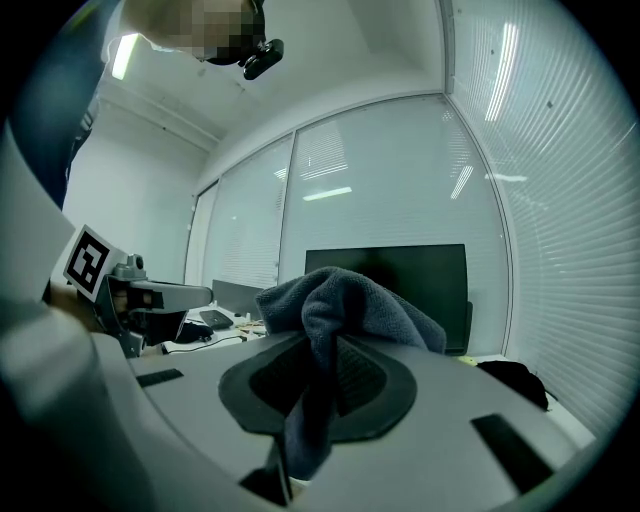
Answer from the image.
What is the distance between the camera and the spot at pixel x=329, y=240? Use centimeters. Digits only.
85.2

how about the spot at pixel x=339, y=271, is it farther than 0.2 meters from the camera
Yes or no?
No

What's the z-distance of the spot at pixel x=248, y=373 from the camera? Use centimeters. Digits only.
4.8

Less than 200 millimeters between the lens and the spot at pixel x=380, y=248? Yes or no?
No

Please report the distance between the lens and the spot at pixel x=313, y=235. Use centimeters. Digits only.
90.6

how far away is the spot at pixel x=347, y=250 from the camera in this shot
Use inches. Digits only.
23.2

